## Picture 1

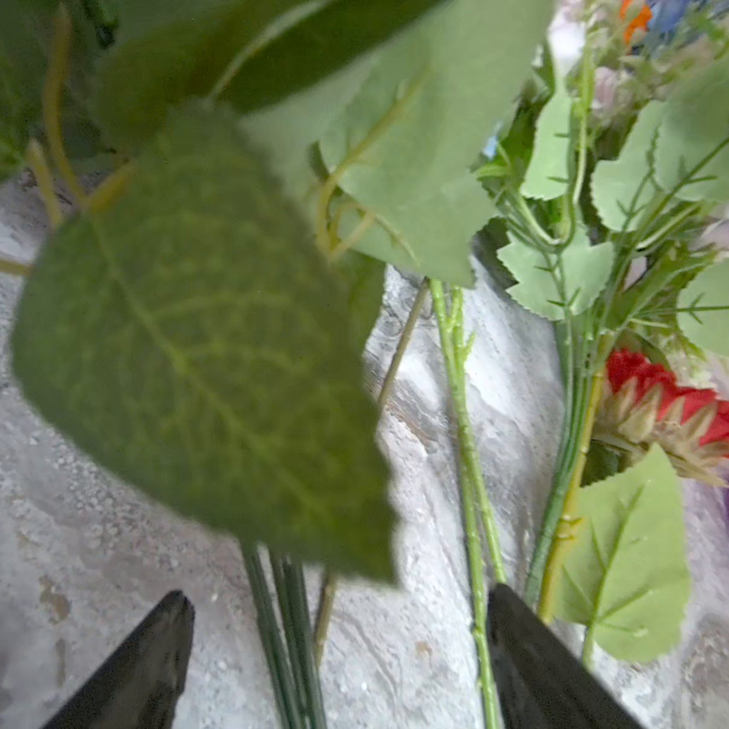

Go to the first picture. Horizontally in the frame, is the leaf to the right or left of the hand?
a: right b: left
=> a
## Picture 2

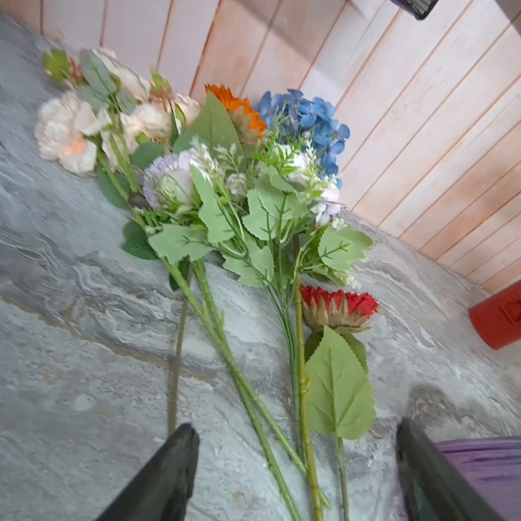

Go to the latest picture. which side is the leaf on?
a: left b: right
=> b
